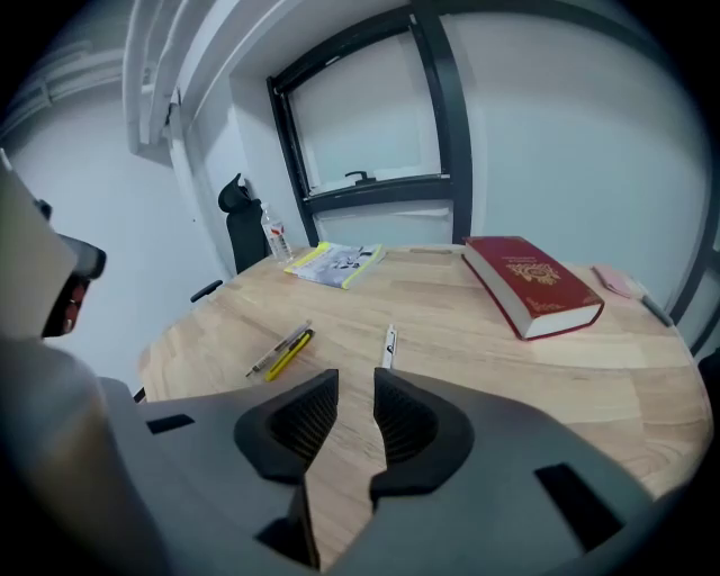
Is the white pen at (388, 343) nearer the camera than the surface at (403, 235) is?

yes

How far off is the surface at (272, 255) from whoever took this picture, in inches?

Looks like 29.1 in.

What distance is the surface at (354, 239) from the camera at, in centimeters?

The depth is 107.3 cm.

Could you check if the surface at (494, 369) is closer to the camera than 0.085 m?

no

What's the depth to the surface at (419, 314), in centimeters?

Approximately 26.8 cm.

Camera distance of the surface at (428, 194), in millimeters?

That's 676 mm.

